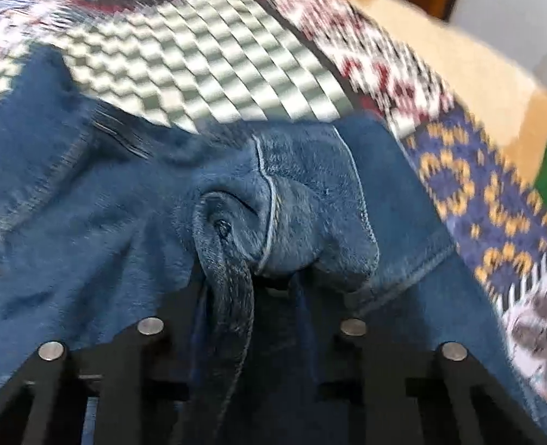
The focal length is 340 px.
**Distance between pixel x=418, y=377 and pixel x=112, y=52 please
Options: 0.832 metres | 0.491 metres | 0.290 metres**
0.290 metres

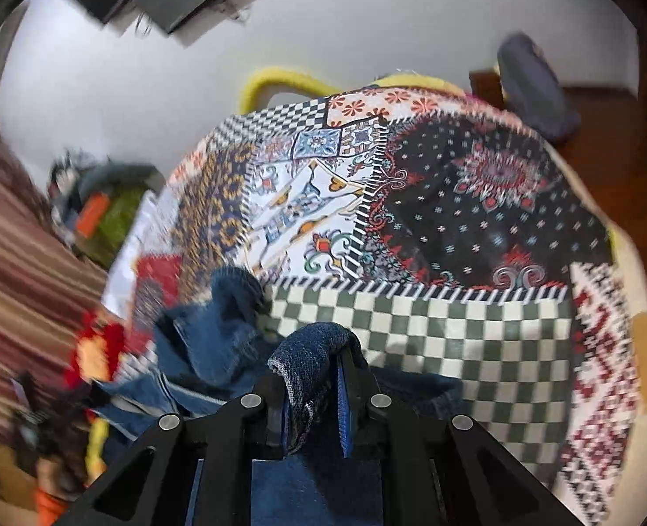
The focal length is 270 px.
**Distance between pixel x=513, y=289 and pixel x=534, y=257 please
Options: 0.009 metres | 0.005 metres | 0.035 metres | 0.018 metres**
0.035 metres

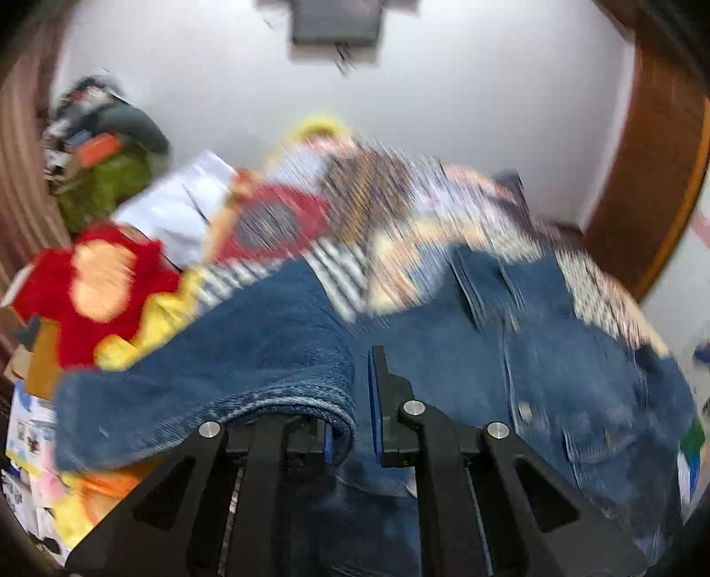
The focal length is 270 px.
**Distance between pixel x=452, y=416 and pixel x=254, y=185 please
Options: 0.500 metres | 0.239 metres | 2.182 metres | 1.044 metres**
0.500 metres

